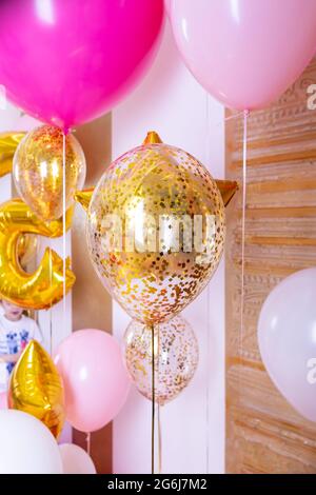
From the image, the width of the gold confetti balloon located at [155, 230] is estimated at 1ft.
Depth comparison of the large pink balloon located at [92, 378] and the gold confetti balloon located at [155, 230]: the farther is the large pink balloon.
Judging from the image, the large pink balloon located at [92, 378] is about 1ft long.
